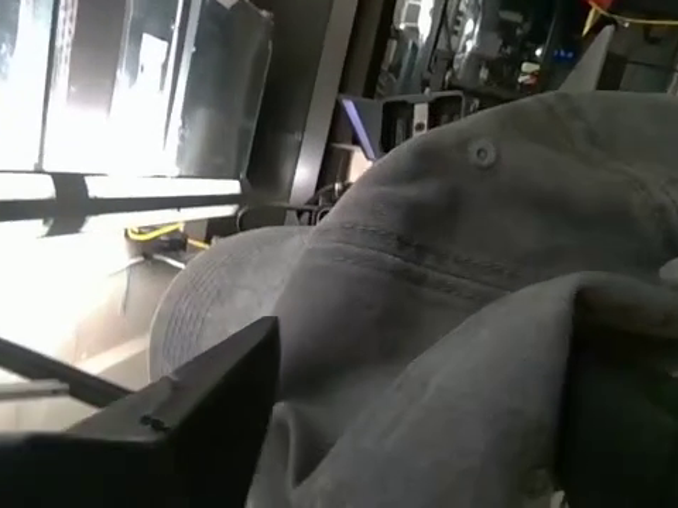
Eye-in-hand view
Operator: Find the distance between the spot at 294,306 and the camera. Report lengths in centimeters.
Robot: 12 cm or so.
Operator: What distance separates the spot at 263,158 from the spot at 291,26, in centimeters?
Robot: 97 cm or so.
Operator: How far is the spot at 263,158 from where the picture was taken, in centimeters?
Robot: That's 346 cm.
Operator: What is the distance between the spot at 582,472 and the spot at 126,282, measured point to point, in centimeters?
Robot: About 320 cm apart.
